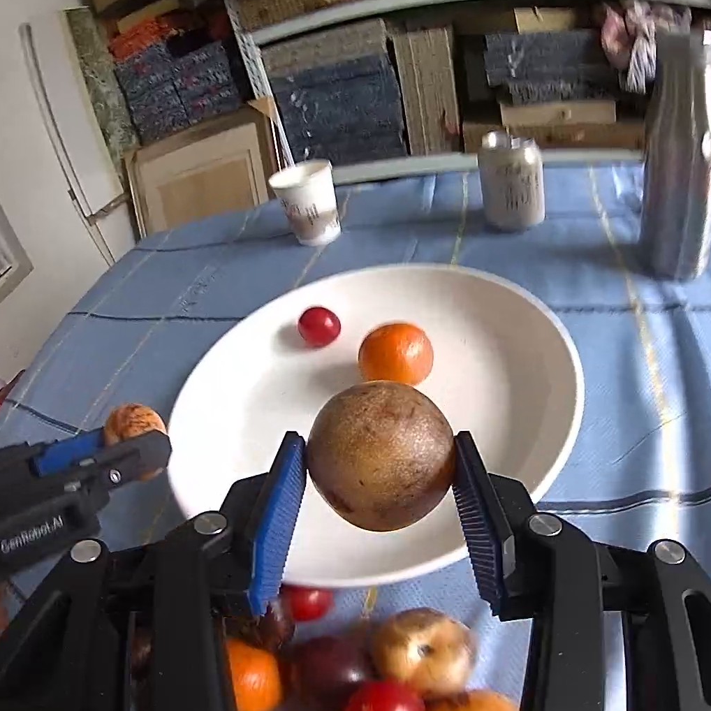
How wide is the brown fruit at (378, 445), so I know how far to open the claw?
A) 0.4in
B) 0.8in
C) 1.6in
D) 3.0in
C
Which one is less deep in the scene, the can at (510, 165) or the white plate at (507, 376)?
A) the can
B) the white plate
B
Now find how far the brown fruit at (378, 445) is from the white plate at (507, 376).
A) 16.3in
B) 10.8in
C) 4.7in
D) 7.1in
D
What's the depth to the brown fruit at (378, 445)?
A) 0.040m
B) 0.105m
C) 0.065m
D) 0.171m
B
